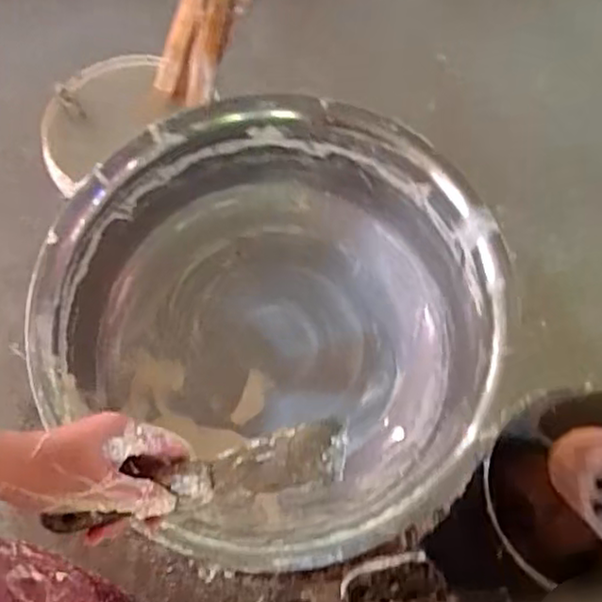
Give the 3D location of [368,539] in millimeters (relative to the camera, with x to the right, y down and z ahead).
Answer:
(67, 241, 671)

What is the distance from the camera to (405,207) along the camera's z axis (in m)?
0.866

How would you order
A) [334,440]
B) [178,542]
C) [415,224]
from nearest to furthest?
[334,440], [178,542], [415,224]

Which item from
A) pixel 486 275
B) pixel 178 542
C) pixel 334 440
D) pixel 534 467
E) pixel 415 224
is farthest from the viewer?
pixel 534 467

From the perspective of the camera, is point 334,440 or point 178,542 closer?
point 334,440

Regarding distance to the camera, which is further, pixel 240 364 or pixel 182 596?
pixel 182 596

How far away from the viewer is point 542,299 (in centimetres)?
162.2

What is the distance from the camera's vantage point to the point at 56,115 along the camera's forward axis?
3.493 feet

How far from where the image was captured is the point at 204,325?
887 mm

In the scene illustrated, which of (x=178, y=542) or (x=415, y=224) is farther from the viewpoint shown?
(x=415, y=224)

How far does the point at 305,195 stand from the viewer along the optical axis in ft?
3.048

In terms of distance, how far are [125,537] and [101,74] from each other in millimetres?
854

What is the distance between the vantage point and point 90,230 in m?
0.792

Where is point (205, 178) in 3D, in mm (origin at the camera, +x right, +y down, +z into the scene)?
(-127, -156, 899)

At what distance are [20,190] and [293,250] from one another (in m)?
1.004

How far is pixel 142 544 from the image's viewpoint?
4.262ft

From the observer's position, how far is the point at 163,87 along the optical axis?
1.051 meters

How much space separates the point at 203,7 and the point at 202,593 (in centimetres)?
102.6

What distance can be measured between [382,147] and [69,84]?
50.8cm

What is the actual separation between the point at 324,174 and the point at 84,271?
0.326 meters

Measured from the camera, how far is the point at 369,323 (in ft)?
3.051

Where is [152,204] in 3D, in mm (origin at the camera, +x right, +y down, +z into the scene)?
(-191, -121, 875)

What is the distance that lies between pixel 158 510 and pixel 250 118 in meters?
0.522
